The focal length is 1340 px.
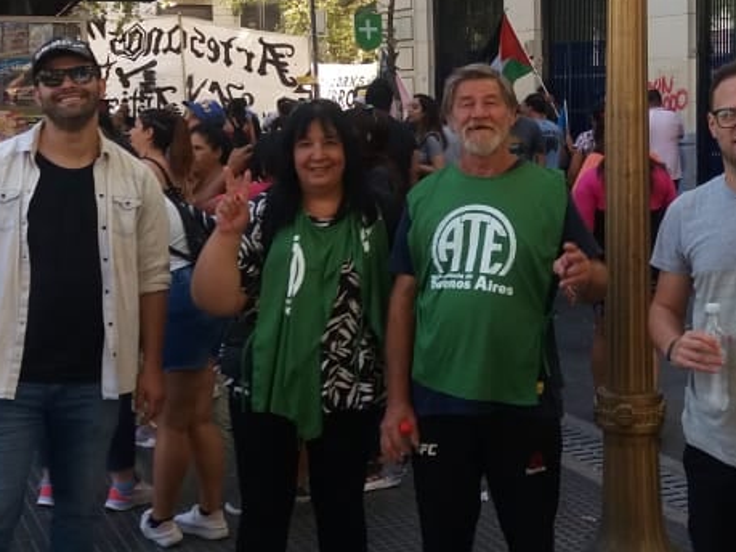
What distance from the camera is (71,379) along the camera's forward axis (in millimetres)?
4124

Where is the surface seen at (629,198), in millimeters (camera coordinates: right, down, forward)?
(870, -257, 4391)

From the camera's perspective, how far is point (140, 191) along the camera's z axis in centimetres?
427

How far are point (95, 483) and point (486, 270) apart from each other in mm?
1486

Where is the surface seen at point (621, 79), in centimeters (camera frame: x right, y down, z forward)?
(86, -66, 444)

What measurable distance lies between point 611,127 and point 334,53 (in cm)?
4513

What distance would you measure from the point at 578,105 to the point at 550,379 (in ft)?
51.3

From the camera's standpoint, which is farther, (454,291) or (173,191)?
(173,191)

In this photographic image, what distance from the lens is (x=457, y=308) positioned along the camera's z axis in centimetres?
376

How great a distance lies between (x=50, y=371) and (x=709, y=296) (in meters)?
1.96

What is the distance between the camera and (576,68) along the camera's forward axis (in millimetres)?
18923

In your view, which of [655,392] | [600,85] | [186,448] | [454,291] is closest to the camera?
[454,291]

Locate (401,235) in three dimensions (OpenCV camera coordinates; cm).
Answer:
(10, -12, 393)

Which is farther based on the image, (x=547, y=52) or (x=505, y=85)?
(x=547, y=52)

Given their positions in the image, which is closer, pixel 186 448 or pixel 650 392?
pixel 650 392

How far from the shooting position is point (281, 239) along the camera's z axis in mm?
4122

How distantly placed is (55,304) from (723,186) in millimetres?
1992

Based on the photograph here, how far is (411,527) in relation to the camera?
5759mm

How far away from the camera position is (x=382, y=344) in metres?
4.13

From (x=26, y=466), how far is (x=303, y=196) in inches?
45.4

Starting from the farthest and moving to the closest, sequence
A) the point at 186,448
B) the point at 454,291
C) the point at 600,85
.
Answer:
1. the point at 600,85
2. the point at 186,448
3. the point at 454,291

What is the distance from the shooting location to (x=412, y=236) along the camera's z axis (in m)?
3.89

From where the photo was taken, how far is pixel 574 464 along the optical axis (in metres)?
6.58
